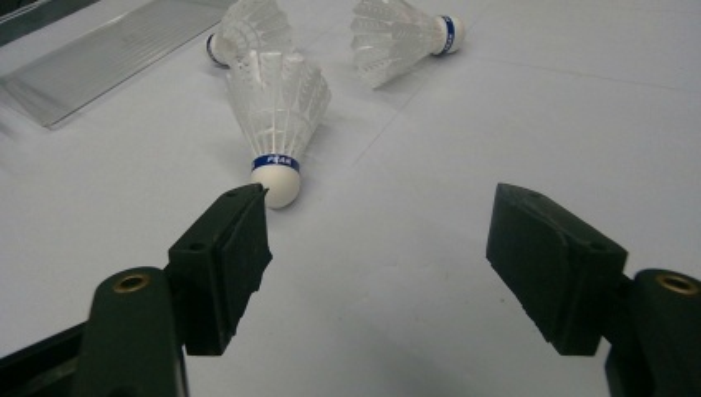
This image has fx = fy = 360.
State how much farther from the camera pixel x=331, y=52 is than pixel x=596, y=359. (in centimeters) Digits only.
17.3
